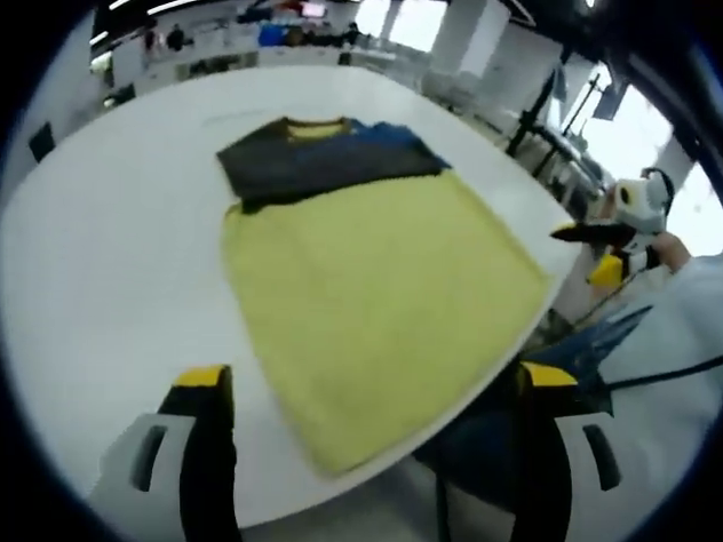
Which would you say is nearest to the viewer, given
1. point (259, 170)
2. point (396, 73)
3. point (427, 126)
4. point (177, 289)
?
point (177, 289)

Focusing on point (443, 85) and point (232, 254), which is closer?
point (232, 254)

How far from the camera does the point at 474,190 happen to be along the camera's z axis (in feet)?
1.192

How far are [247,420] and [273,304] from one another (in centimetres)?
9.2

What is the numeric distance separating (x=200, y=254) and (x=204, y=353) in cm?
9.5

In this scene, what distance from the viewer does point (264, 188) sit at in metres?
0.238

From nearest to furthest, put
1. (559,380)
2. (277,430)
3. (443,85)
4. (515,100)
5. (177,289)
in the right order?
(559,380) < (277,430) < (177,289) < (443,85) < (515,100)

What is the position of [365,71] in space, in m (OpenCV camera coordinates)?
(0.006, -0.933, 0.856)

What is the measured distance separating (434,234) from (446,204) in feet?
0.247

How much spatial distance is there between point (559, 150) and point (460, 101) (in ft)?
9.731

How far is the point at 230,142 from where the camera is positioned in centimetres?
30.3

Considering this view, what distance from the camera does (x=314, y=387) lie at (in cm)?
15.4

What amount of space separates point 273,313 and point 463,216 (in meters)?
0.268

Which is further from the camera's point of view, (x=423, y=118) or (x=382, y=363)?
(x=423, y=118)

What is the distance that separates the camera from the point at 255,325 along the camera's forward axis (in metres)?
0.169

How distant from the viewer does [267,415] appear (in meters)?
0.135

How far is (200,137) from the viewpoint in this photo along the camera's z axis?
0.301 metres

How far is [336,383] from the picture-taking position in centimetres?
15.9

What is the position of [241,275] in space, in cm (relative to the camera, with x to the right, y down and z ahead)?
(-10.1, 0.4, 18.8)

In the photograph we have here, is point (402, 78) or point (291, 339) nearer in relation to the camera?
point (291, 339)

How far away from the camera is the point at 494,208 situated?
34.7 centimetres

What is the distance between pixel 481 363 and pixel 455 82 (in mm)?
3763

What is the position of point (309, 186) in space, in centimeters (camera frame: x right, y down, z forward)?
(-6.0, -9.5, 26.0)
